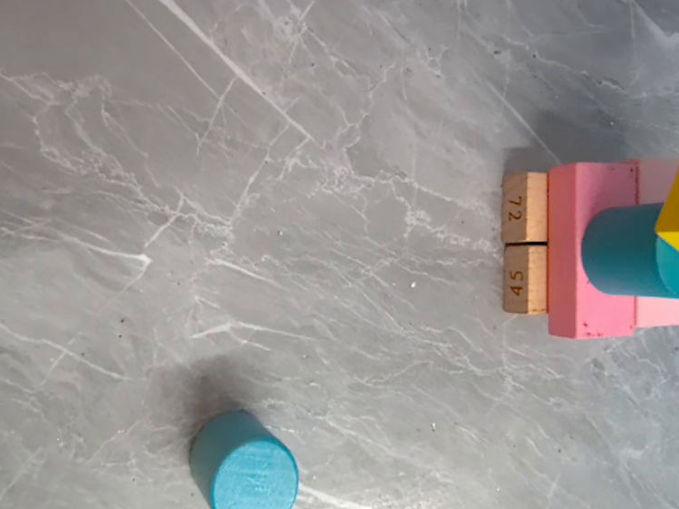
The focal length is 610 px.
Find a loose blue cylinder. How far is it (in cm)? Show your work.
Position in the image: (245, 472)
Opposite edges: (204, 495), (287, 447)
Size in pixels = √((287 - 204)² + (495 - 447)²) = 96 px
Physical size ≈ 2.8 cm
Distance from the camera = focal length · physical size / size in pixels = 610 · 2.8 / 96 = 17.8 cm
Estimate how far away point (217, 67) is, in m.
0.206
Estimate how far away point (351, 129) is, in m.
0.223
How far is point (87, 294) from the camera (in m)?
0.195
